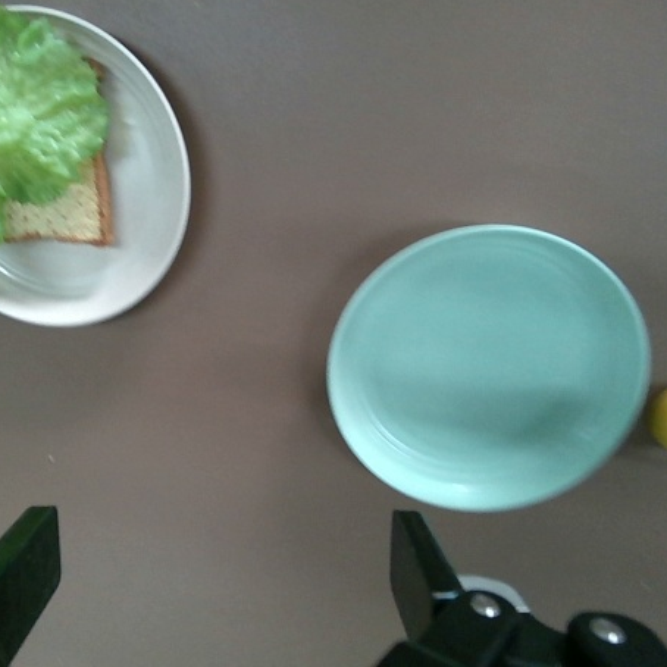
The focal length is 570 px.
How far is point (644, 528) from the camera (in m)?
0.41
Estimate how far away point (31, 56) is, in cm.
32.6
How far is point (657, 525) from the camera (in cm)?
41.0
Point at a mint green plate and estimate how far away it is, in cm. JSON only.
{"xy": [489, 365], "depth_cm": 38.4}
